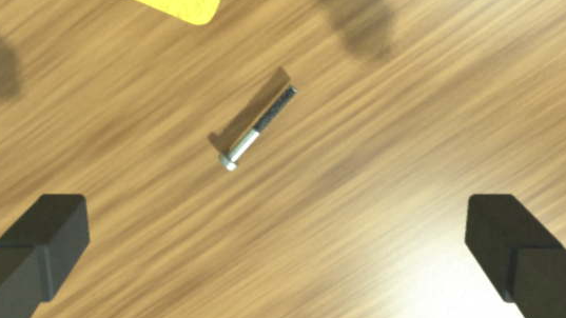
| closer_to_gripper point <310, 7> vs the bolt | the bolt |
